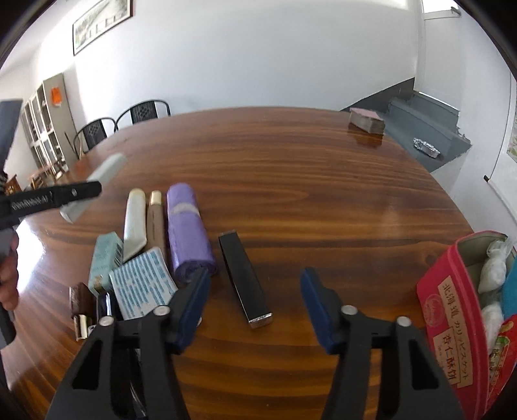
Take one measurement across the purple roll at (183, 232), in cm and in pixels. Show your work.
Actual size ≈ 3.1 cm
Opposite edges: (168, 237), (204, 226)
Size in the image = √((204 − 168)² + (237 − 226)²) = 38 px
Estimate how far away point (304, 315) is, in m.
0.130
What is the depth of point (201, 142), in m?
0.372
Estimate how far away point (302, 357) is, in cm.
10.7
